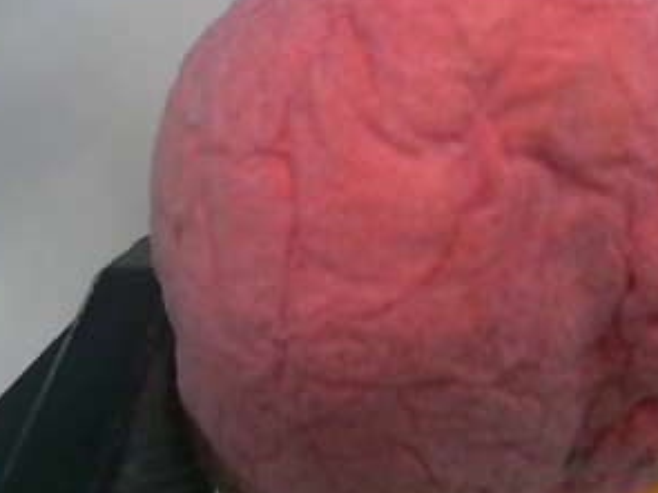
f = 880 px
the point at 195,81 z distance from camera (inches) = 3
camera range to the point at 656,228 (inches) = 2
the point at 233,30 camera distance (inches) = 3
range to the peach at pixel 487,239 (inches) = 2
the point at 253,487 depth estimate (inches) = 3
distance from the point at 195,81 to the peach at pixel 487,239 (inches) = 1
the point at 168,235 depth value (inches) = 3
